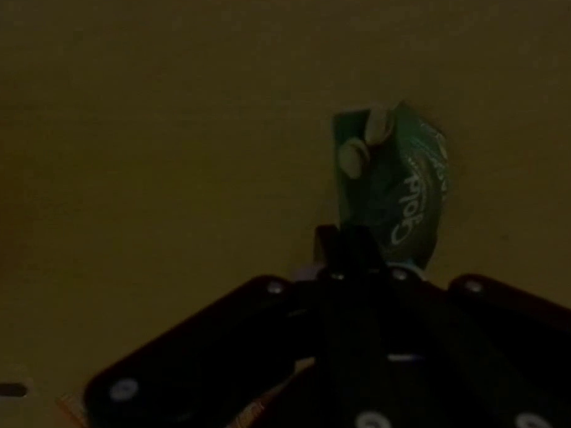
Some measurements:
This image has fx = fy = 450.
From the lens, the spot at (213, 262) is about 0.365 m away.
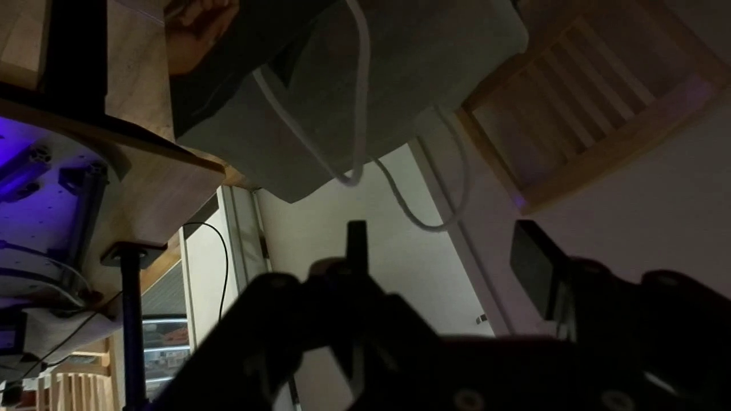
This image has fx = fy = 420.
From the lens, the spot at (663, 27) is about 0.836 m away.
